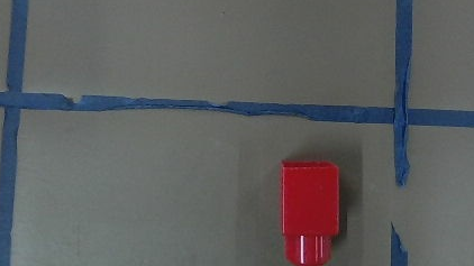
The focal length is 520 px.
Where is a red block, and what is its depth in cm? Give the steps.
Pixel: (310, 183)
Opposite edges: (282, 214), (338, 214)
Size in pixels = 338 - 282 = 56 px
True size ≈ 3.0 cm
Distance = focal length · true size / size in pixels = 520 · 3.0 / 56 = 27.9 cm
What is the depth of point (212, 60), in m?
0.32
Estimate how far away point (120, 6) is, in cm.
32.1
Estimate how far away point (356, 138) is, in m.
0.32
